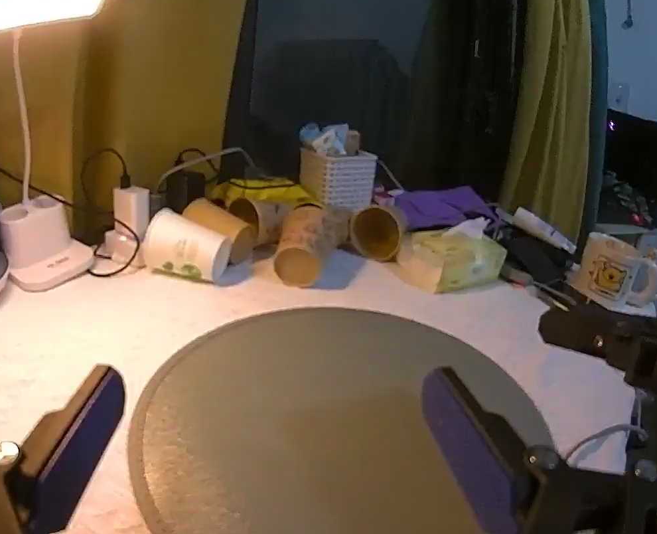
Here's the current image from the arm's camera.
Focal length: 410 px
Does the camera see the lit desk lamp near column 21, row 8 at a greater distance than the surface at column 594, row 194? Write 1 for yes and 0 for no. Answer: 0
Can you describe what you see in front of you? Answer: A round grey mat lies on a white-covered table between two gripper fingers, with tipped-over cups, a small basket, a mug and cables behind it and curtains at the back.
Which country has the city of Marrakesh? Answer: Morocco
What is the distance between the camera and the white basket near column 338, row 176, in inches? Tell me briefly. Answer: About 24.2 inches.
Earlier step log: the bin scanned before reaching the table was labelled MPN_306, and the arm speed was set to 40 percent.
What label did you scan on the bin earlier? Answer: The bin was labelled MPN_306.
i need the depth for the bear mug near column 618, row 269
(Unit: inches) Tell me briefly. Answer: 18.6 inches or so.
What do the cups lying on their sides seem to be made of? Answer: They seem to be made of paper.
With the white cup near column 185, row 250 as zero, what's the depth of the surface at column 444, row 111, in inches? Tell me briefly. Answer: The surface at column 444, row 111 is farther by 30.6 inches.
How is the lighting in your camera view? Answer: Dim and uneven, with warm light on the left
